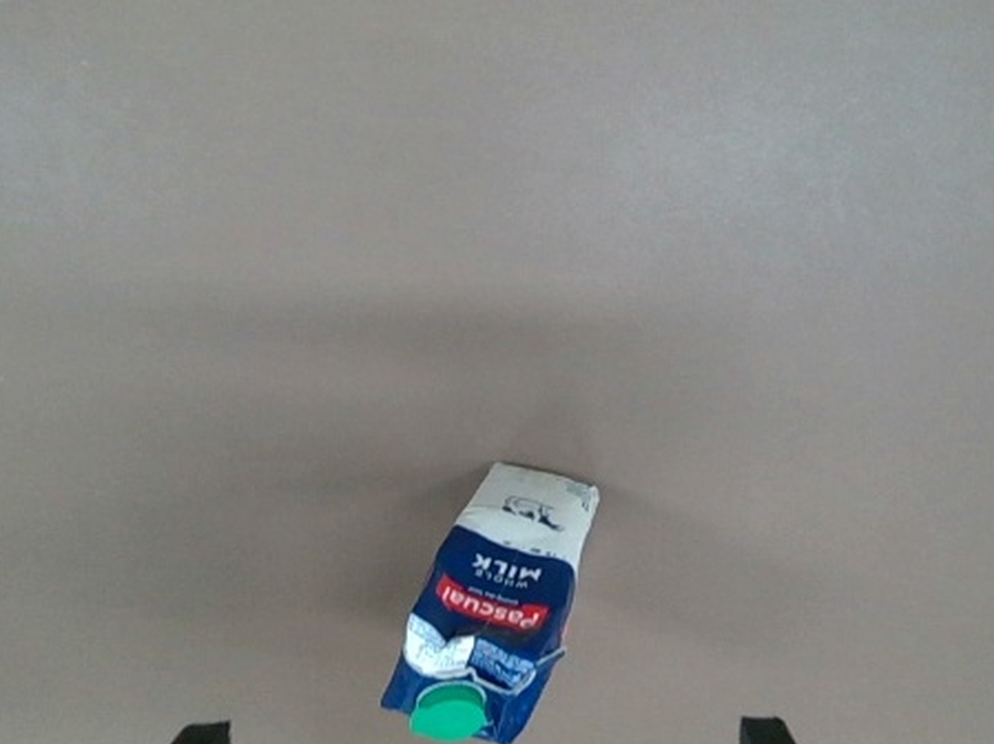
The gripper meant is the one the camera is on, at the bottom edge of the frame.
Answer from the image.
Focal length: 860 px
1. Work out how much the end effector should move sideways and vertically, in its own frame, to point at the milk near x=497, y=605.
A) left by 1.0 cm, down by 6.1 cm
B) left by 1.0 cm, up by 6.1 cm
A)
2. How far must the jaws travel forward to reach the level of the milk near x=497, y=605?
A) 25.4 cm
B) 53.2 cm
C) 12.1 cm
A)
